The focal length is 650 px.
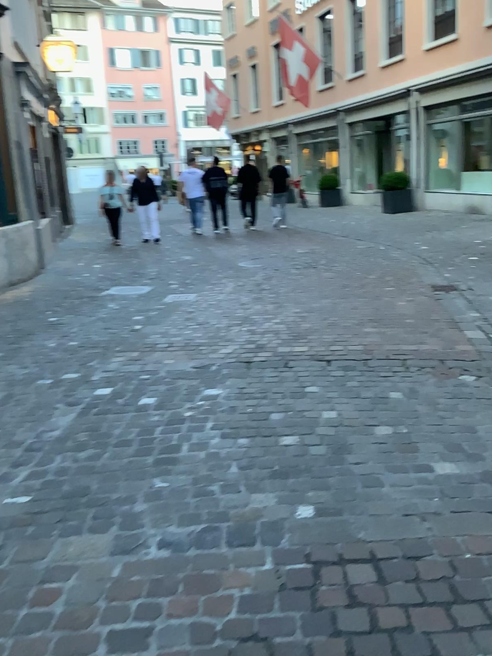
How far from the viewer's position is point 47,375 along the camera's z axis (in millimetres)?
4286

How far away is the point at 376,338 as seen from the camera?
15.3 ft

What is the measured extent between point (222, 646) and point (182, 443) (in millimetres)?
1378

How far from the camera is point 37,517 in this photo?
253 centimetres

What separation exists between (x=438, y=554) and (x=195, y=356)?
2614 mm

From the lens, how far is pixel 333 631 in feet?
5.90

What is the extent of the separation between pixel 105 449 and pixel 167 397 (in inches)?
27.6

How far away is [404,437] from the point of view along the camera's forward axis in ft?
9.86

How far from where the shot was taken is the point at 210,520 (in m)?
2.41

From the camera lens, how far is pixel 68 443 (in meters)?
3.20

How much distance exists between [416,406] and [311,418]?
0.56 metres

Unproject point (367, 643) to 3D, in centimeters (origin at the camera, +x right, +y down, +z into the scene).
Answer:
(32, 83, 174)

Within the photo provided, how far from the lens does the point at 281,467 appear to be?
2784mm

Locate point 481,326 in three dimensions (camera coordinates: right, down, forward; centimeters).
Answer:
(176, -1, 485)

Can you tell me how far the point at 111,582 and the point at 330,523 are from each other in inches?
30.1

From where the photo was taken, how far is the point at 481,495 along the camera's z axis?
247cm

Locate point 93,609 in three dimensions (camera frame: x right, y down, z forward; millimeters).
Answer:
(-448, 826, 1971)
